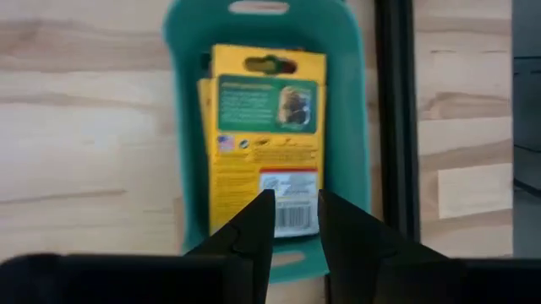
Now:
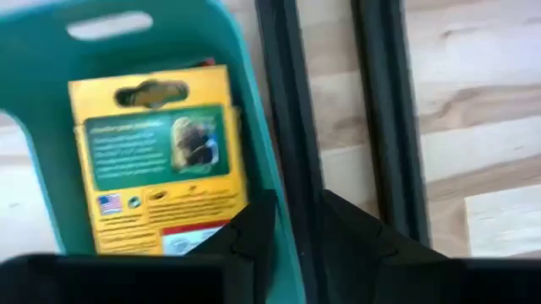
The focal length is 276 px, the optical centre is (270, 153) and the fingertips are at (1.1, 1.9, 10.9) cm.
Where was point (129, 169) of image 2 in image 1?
[245, 118]
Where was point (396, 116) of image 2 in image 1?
[404, 106]
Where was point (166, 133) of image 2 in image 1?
[276, 96]
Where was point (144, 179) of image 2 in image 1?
[255, 127]
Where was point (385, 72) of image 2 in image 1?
[399, 72]
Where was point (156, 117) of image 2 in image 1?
[271, 83]
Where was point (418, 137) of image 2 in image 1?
[416, 120]
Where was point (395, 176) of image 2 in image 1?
[399, 147]
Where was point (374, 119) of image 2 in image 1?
[388, 106]
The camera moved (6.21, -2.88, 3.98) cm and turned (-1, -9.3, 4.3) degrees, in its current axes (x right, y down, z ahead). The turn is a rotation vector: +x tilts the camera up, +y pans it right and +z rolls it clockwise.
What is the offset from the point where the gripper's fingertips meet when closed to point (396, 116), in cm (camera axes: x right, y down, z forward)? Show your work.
In image 1: (404, 106)
Lens distortion: small
With the camera's turn undone = (404, 106) rotated by (1, 9.3, -4.3) degrees = (461, 83)
Parallax in x = 461 − 396 = 65 px
Pixels from centre = 461 − 270 = 191 px
Depth = (focal length × move right − pixels from centre × move ahead) / parallax = (276 × 6.21 − 191 × 3.98) / 65 = (1713.96 − 760.18) / 65 = 953.78 / 65 = 14.7 cm
Right of the camera = (x − centre x) × depth / focal length = (396 − 270) × 14.7 / 276 = 6.7 cm
Down from the camera = (y − centre y) × depth / focal length = (116 − 153) × 14.7 / 276 = -2.0 cm
From the fingertips = (right, down, depth) − fingertips = (6.7, -2.0, 14.7) − (1.1, 1.9, 10.9) = (5.6, -3.9, 3.8) cm
Would the fingertips close on that exact spot? no
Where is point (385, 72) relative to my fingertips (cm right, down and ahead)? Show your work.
In image 1: (399, 72)
Lens distortion: small
With the camera's turn undone = (399, 72) rotated by (1, 9.3, -4.3) degrees = (452, 46)
Parallax in x = 452 − 385 = 67 px
Pixels from centre = 452 − 270 = 182 px
Depth = (focal length × move right − pixels from centre × move ahead) / parallax = (276 × 6.21 − 182 × 3.98) / 67 = (1713.96 − 724.36) / 67 = 989.6 / 67 = 14.8 cm
Right of the camera = (x − centre x) × depth / focal length = (385 − 270) × 14.8 / 276 = 6.2 cm
Down from the camera = (y − centre y) × depth / focal length = (72 − 153) × 14.8 / 276 = -4.3 cm
From the fingertips = (right, down, depth) − fingertips = (6.2, -4.3, 14.8) − (1.1, 1.9, 10.9) = (5.1, -6.2, 3.9) cm
Would the fingertips close on that exact spot? no
